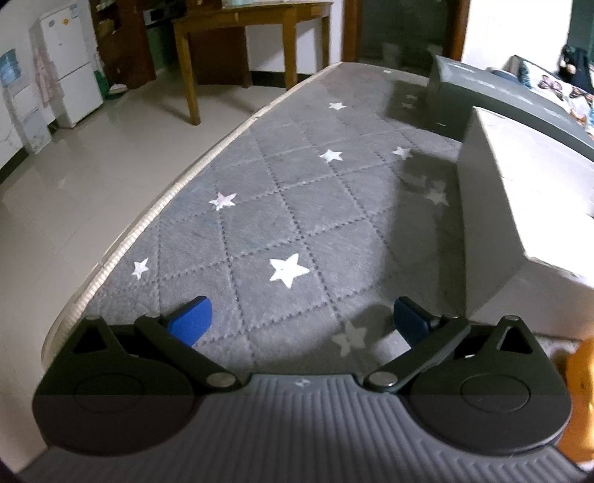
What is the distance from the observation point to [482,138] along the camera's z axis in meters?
0.173

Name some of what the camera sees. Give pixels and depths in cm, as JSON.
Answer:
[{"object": "white box", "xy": [520, 223], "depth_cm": 10.5}]

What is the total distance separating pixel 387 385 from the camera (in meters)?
0.057

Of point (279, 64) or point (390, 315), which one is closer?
point (390, 315)

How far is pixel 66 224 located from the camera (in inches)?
42.90

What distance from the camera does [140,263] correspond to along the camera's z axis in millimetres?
176

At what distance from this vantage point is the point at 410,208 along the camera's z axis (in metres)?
0.211

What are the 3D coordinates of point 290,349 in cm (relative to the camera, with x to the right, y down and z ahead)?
(-0.6, 6.4, 13.8)

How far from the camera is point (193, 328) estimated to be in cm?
11.6

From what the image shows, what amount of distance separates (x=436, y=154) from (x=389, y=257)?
159 millimetres

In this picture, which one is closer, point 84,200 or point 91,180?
point 84,200

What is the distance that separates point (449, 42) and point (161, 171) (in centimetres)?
203.0

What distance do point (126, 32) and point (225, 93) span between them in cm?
169.3

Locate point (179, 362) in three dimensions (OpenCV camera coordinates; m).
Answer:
(-0.034, 0.037, 0.065)

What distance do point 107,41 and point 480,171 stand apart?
3726 mm

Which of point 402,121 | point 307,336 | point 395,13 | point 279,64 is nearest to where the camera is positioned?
point 307,336

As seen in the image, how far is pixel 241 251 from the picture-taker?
0.604 ft

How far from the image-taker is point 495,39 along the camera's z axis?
1.105 m
